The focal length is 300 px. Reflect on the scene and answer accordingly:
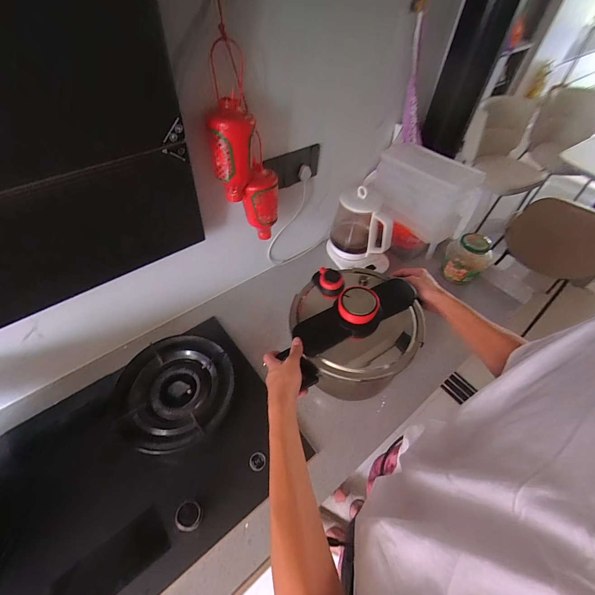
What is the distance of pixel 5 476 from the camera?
1.886 ft

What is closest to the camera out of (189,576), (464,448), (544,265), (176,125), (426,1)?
(464,448)

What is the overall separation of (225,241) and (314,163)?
33.6 centimetres

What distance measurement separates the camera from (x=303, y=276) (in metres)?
1.020

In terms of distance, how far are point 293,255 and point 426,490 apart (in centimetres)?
78.5

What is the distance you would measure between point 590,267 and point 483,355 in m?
1.405

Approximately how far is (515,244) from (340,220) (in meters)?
0.991

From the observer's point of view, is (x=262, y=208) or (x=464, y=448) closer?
(x=464, y=448)

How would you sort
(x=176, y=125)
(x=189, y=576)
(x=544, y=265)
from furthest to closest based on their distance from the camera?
(x=544, y=265) → (x=189, y=576) → (x=176, y=125)

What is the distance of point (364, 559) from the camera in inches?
12.38

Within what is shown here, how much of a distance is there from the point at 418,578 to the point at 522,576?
105mm

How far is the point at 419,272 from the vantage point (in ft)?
2.219

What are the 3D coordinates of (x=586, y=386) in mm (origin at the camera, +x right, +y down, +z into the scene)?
(230, 71, 234)

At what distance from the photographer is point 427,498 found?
322 mm

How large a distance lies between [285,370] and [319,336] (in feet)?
0.373

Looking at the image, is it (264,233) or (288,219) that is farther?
(288,219)

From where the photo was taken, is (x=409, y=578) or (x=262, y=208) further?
(x=262, y=208)

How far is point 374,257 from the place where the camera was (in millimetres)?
965

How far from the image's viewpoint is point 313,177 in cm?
82.4

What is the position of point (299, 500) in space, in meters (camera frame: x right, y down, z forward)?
(0.002, 0.250, 0.364)

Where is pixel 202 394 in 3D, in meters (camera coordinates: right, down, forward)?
(-0.212, 0.218, 0.659)

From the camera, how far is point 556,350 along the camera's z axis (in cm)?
31.5

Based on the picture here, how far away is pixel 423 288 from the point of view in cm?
64.0
